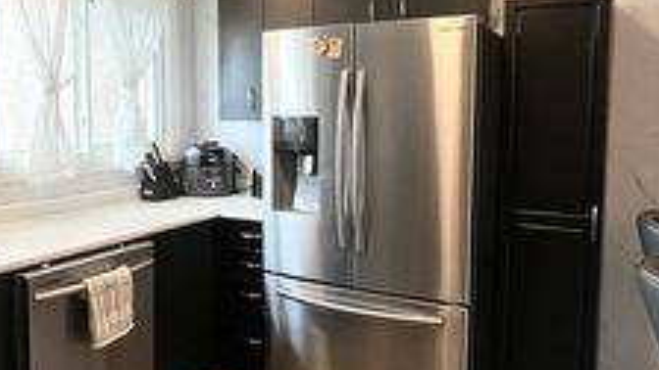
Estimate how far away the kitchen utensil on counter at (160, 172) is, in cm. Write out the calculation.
Edges: (155, 142), (155, 201)
Physical size ≈ 33.6 cm
Size in the image = 201 − 142 = 59 px
Focal length ≈ 610 px
Distance = focal length × physical size ÷ size in the image = 610 × 33.6 ÷ 59 = 347.4 cm
